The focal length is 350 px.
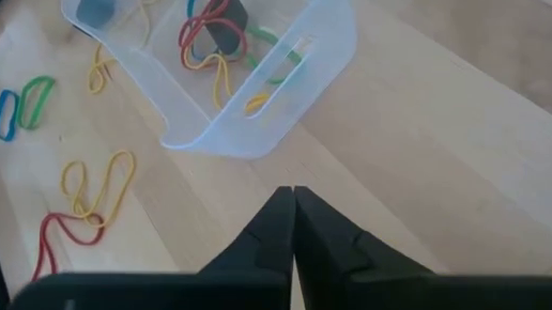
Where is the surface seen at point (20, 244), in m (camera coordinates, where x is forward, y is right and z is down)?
(0.340, -0.259, 0.091)

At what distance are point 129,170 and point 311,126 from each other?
0.543 ft

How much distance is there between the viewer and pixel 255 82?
16.8 cm

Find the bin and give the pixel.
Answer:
(242, 76)

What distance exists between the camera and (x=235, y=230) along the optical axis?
0.242 metres

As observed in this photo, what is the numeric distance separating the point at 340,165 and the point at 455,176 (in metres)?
0.064

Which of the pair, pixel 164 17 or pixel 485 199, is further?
pixel 164 17

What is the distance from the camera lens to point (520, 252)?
175mm

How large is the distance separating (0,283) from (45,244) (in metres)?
0.077

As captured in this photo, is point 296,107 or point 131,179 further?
point 131,179

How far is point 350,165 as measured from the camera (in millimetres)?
218

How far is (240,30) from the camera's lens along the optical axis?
0.250 m

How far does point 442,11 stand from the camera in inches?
8.39

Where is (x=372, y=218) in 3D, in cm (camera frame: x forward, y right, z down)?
(20.6, 5.6, 3.7)

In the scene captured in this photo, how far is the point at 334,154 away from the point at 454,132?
0.226ft

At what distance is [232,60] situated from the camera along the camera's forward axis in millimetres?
273

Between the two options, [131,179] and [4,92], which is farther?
[4,92]

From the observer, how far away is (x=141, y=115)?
0.303 meters
